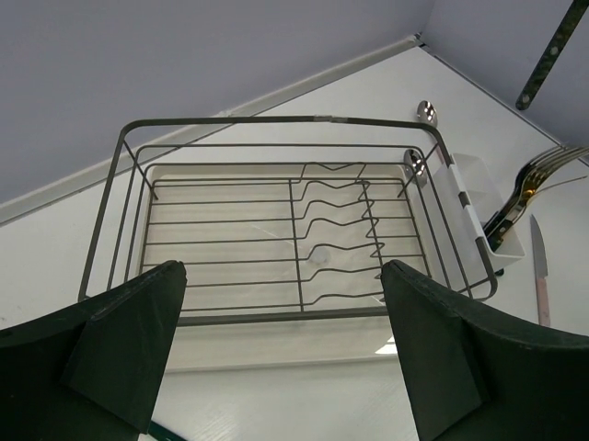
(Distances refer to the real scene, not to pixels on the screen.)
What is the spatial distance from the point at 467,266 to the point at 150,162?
0.483 meters

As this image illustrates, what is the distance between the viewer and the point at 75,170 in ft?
1.820

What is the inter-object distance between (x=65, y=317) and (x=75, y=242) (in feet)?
1.544

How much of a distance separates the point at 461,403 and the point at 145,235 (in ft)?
1.451

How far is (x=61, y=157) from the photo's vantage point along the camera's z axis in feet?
1.723

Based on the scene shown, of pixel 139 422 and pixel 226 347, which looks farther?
pixel 226 347

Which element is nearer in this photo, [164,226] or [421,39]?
[164,226]

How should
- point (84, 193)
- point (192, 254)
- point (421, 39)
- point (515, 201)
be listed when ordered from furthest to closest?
point (421, 39), point (84, 193), point (192, 254), point (515, 201)

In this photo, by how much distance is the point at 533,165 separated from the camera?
14.74 inches

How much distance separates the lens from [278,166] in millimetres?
540

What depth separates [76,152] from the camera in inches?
21.07

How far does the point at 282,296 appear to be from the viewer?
444mm

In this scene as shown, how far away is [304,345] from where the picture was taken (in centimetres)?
42.5

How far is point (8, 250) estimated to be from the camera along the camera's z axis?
1.558 feet

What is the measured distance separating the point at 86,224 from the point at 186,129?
0.771 feet

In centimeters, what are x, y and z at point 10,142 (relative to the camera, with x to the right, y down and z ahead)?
(-37.5, -10.8, 46.6)

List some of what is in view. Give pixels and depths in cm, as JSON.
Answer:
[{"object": "holder", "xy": [479, 197], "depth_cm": 44.2}, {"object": "rack", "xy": [276, 120], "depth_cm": 45.7}, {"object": "pink-handled knife", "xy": [540, 276], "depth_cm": 52.7}]

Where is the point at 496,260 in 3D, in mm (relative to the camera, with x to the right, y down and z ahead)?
(213, 37, 381)
